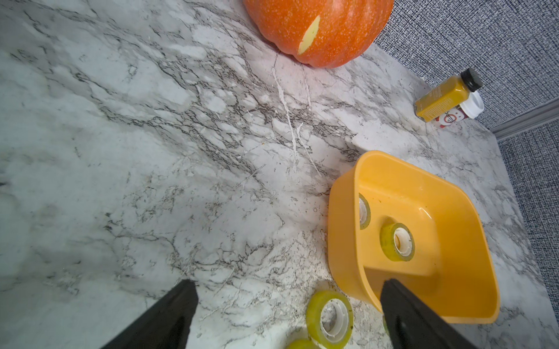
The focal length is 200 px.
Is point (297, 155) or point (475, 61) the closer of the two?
point (297, 155)

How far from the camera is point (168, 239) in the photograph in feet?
0.55

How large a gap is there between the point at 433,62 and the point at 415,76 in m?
0.06

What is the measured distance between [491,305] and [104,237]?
0.41 m

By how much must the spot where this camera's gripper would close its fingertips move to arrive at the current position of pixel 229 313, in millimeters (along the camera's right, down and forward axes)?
(-48, 60, 74)

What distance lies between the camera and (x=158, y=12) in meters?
0.23

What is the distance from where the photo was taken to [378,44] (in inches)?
18.41

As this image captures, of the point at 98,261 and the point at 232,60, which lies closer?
the point at 98,261

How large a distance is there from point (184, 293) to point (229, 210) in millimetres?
109

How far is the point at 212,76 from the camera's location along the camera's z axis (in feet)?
0.76

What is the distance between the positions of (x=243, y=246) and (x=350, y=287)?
0.358ft

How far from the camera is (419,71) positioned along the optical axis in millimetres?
495

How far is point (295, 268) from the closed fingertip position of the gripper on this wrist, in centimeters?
11.9

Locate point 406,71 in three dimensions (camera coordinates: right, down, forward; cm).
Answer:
(29.1, -23.8, 46.8)

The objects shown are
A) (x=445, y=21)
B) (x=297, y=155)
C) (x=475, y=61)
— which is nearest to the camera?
(x=297, y=155)

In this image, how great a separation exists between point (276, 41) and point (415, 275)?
35.8 centimetres

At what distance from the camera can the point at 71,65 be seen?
0.17m

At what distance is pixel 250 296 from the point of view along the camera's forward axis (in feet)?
0.59

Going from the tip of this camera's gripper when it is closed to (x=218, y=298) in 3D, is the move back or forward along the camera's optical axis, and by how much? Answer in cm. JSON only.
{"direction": "forward", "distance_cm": 7.4}

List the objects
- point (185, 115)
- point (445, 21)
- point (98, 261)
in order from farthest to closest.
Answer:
point (445, 21) → point (185, 115) → point (98, 261)

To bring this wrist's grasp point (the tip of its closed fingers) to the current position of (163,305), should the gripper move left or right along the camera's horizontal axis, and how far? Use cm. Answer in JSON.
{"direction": "left", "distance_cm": 4.7}

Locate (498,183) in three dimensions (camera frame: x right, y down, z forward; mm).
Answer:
(560, 13, 511)

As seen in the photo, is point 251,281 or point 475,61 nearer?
point 251,281

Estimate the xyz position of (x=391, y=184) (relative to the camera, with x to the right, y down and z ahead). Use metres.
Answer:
(0.151, 0.009, 0.279)

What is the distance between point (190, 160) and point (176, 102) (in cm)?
6.3

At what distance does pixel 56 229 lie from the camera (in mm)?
139

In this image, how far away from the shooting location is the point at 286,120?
0.858ft
